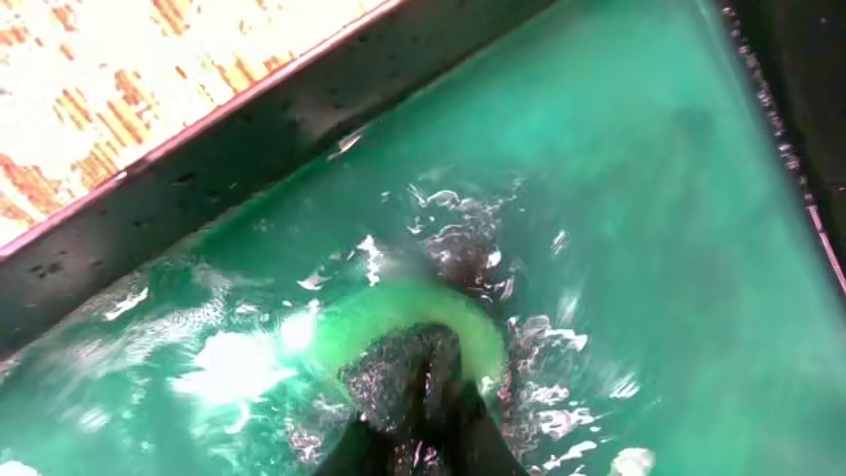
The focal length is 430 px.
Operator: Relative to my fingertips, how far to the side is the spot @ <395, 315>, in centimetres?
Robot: 0.5 cm to the left.
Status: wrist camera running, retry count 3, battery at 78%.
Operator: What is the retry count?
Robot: 3
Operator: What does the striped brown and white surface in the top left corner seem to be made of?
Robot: It seems to be made of wood or something with a wood-like grain.
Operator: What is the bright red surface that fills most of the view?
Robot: The surface filling most of the view is green, not red.
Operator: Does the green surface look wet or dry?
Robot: Wet and shiny
